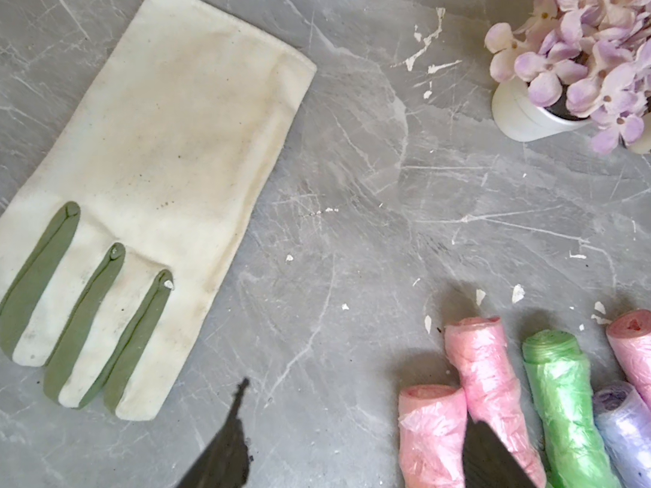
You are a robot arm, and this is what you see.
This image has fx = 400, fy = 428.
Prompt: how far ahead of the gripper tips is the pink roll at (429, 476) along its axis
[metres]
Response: 0.086 metres.

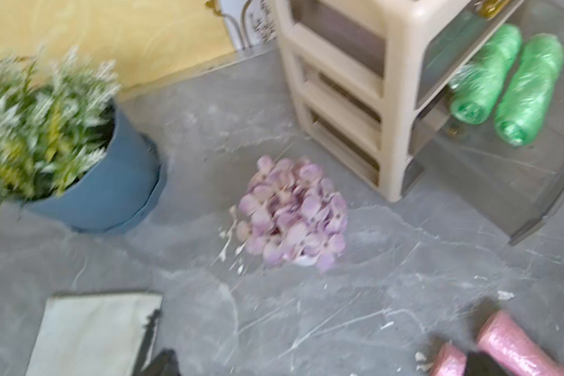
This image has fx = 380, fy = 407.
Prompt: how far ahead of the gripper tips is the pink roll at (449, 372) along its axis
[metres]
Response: 0.147 metres.

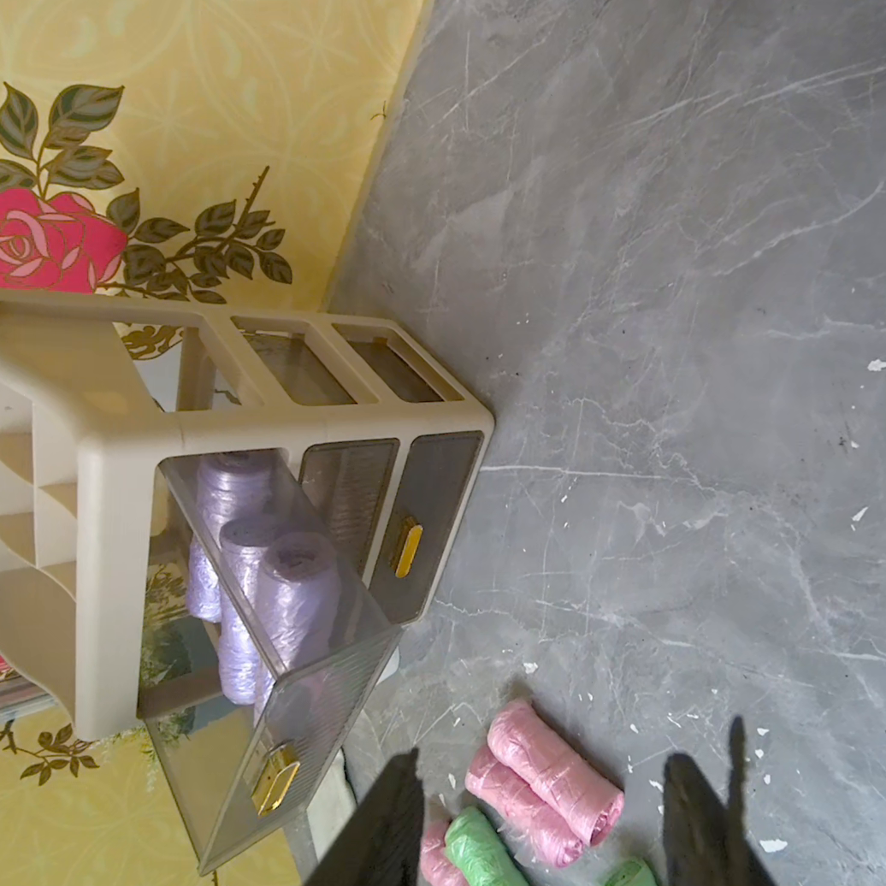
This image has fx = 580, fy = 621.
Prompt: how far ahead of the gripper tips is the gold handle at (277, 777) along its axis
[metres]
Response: 0.125 metres.

